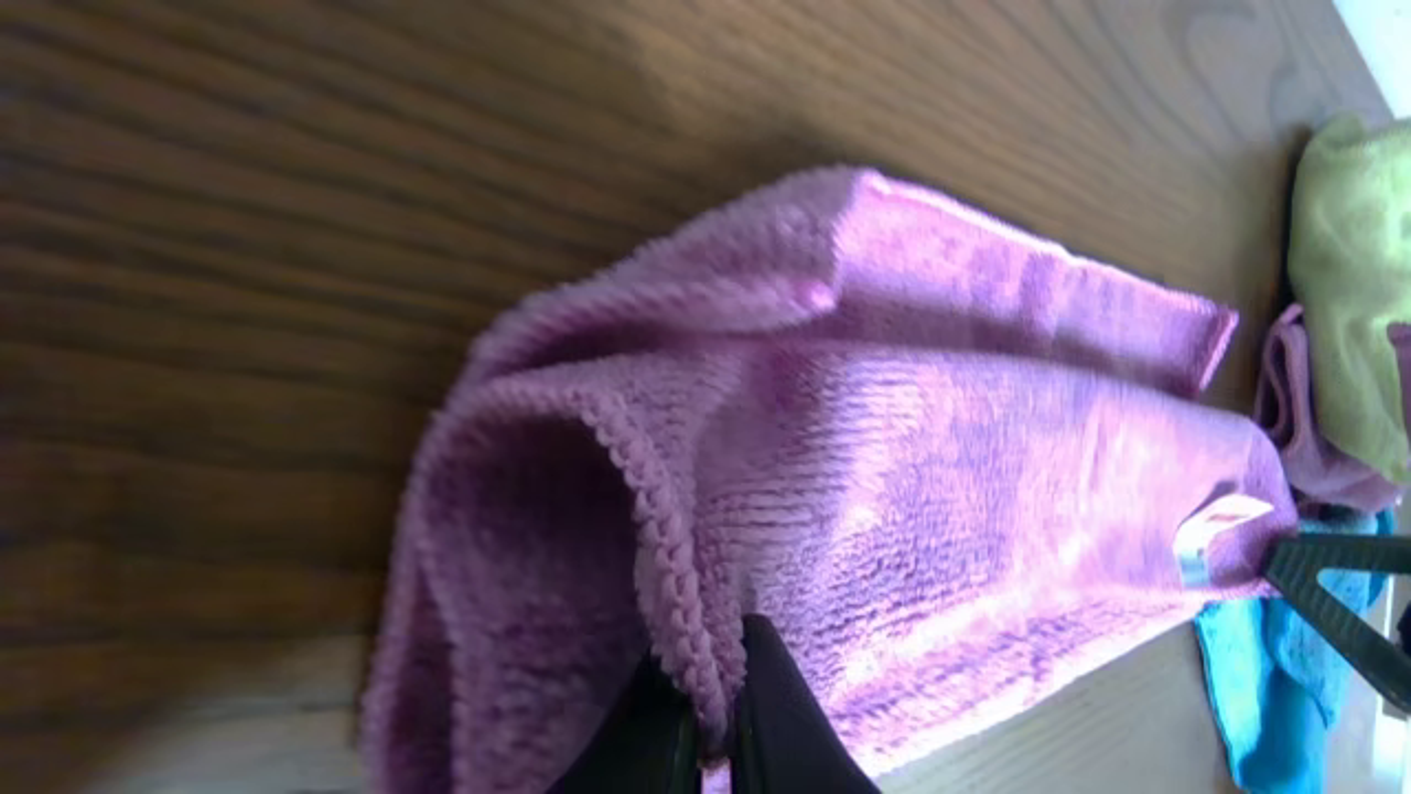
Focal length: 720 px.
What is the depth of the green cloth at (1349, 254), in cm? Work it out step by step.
Physical span ≈ 18.8 cm
Edge pixels: (1349, 117), (1349, 453)
Span in the image = 453 - 117 = 336 px
Distance = focal length * physical span / span in the image = 720 * 18.8 / 336 = 40.3 cm
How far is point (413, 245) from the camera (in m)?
0.102
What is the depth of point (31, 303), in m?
0.077
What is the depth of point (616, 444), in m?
0.086
